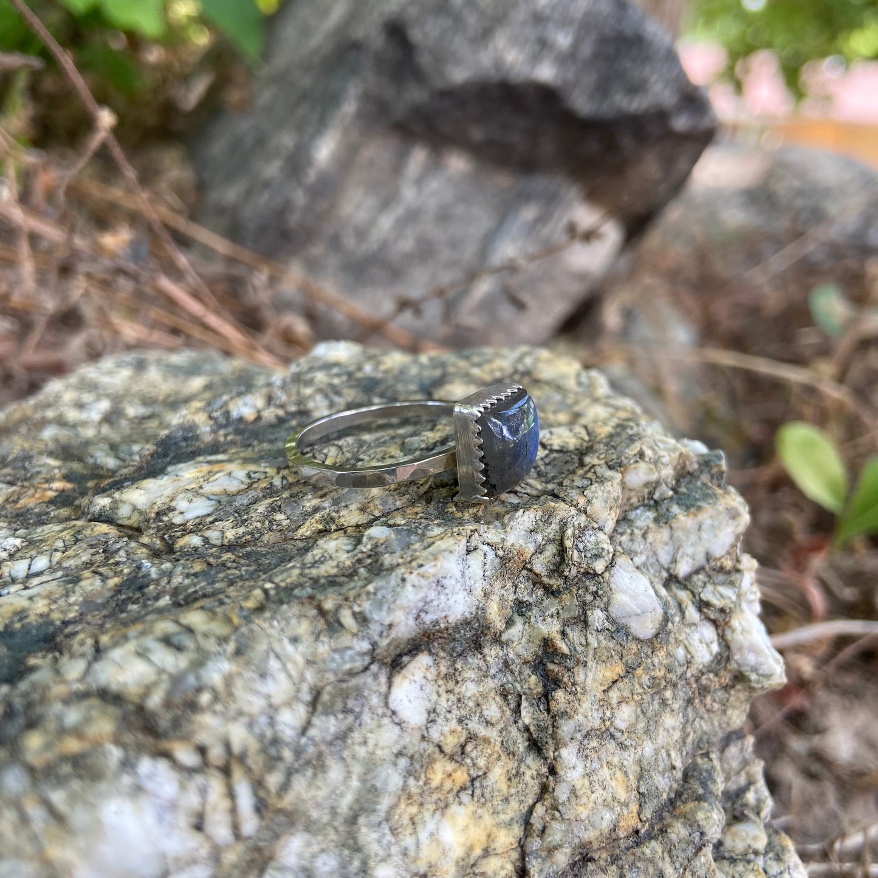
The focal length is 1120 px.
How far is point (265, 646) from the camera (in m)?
0.10
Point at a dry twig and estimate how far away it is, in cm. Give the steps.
Location: (260, 264)
Edges: (79, 180), (440, 349)
Size in the image = √((440 − 79)² + (349 − 180)²) = 399 px
Actual size ≈ 7.4 cm
Depth = focal length × actual size / size in the image = 1120 × 7.4 / 399 = 20.8 cm
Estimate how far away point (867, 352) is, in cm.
24.4
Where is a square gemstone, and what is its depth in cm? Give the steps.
Location: (508, 442)
Edges: (495, 496), (520, 390)
Size in the image = √((520 − 495)² + (496 − 390)²) = 109 px
Actual size ≈ 1.1 cm
Depth = focal length × actual size / size in the image = 1120 × 1.1 / 109 = 11.3 cm
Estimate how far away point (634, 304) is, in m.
0.27
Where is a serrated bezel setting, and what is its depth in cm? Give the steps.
Location: (474, 436)
Edges: (461, 499), (495, 384)
Size in the image = √((495 − 461)² + (499 − 384)²) = 120 px
Actual size ≈ 1.2 cm
Depth = focal length × actual size / size in the image = 1120 × 1.2 / 120 = 11.2 cm
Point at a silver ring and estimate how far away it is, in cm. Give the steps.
Location: (471, 454)
Edges: (287, 456), (538, 434)
Size in the image = √((538 − 287)² + (456 − 434)²) = 252 px
Actual size ≈ 2.6 cm
Depth = focal length × actual size / size in the image = 1120 × 2.6 / 252 = 11.6 cm
